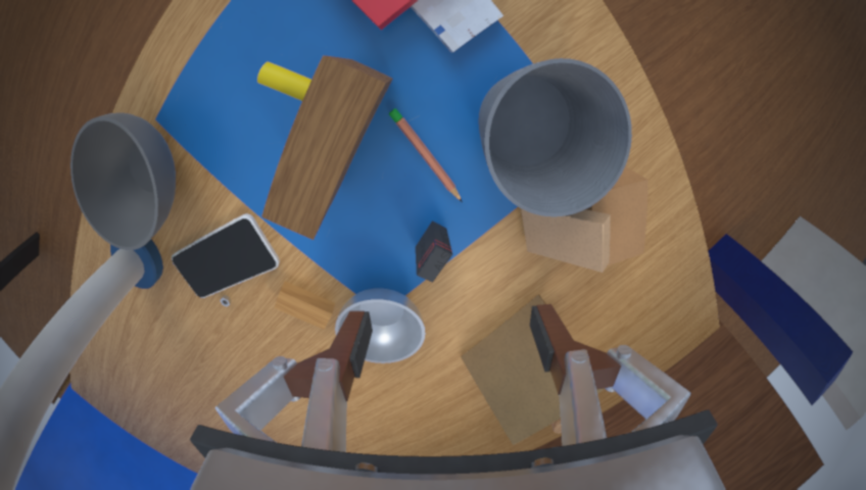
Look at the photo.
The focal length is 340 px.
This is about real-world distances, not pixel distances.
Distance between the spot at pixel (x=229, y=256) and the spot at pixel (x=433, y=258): 239 mm
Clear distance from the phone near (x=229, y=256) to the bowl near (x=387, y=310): 88 mm
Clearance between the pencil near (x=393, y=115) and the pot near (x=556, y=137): 44 mm
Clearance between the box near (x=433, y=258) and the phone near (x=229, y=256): 156 mm
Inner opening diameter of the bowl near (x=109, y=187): 135 mm
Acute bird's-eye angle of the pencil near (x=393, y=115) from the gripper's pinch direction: 57 degrees
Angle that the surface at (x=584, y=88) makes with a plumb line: 9 degrees
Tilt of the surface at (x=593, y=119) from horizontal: 81 degrees
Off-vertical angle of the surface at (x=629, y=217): 90 degrees
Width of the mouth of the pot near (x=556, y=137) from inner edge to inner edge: 115 mm
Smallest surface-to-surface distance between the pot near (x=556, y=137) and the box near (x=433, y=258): 79 mm
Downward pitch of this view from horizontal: 60 degrees
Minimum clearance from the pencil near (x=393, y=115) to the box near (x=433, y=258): 33 mm
